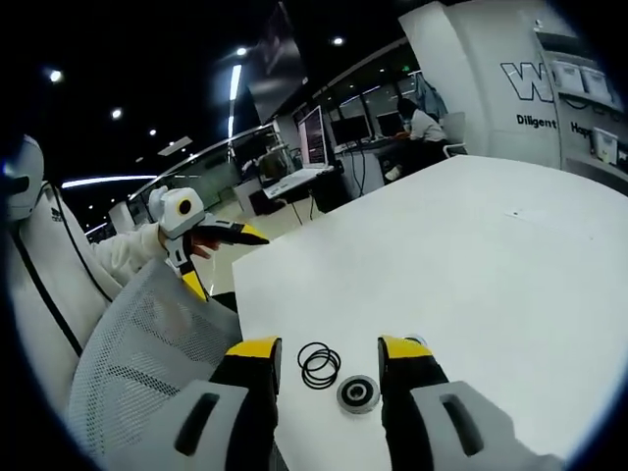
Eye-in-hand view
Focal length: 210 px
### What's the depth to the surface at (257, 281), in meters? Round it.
~0.44 meters

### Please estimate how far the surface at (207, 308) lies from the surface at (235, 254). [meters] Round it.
~2.50 meters

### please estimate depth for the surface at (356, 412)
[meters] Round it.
~0.15 meters

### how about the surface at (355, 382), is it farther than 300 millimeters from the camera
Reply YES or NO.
NO

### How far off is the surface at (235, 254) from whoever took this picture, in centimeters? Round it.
~261 centimeters

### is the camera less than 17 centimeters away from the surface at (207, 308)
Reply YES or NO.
NO

